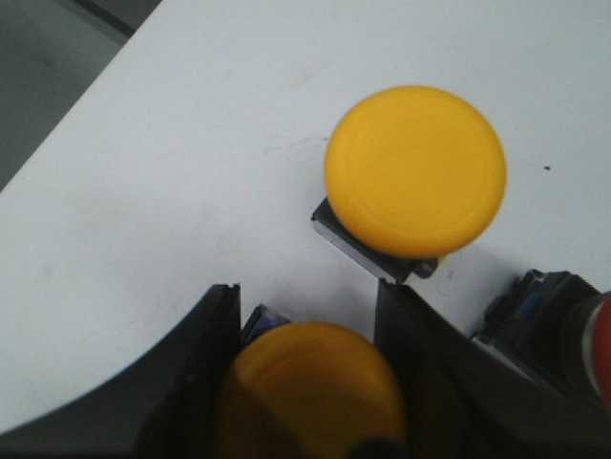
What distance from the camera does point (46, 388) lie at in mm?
161

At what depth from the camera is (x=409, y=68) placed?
0.603ft

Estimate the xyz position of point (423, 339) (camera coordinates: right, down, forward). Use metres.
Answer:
(0.023, 0.026, 0.094)

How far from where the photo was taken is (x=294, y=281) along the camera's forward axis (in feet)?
0.55

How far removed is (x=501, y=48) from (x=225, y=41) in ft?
0.36

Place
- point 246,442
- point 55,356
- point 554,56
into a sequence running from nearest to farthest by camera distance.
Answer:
1. point 246,442
2. point 55,356
3. point 554,56

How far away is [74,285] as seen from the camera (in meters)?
0.17

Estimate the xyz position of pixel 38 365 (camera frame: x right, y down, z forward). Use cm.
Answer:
(-9.2, 5.4, 16.2)

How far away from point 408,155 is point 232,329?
0.06m

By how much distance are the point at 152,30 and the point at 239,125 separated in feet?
0.18

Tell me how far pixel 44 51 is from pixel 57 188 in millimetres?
1031

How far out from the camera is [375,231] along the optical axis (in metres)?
0.09

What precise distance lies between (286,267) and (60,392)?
8.7cm

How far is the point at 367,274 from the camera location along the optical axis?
16.6 cm

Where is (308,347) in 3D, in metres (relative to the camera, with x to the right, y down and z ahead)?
(0.001, 0.029, 0.099)

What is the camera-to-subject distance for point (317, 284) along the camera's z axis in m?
0.17

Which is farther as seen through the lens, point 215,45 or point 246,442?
point 215,45

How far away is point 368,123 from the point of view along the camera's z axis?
9.8 cm

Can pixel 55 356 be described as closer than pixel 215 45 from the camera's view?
Yes

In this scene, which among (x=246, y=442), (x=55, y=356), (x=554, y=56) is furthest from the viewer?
(x=554, y=56)

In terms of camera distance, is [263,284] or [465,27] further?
[465,27]

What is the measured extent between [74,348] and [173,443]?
0.362 feet

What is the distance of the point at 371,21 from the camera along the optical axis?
0.620ft
